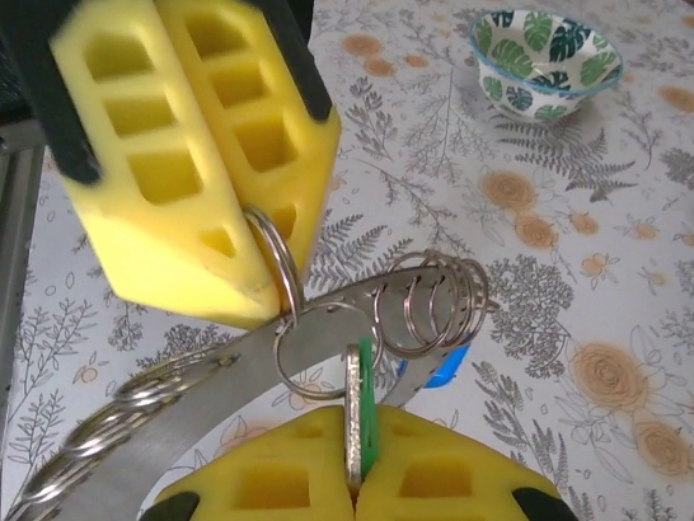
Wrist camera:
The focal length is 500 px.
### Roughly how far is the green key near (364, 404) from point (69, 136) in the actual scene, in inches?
2.5 in

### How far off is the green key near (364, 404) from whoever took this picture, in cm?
7.3 cm

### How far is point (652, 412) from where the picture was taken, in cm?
26.5 cm

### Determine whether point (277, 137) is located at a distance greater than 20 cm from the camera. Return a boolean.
false

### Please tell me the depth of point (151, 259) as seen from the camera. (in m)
0.083 m

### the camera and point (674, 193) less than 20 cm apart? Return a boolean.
false

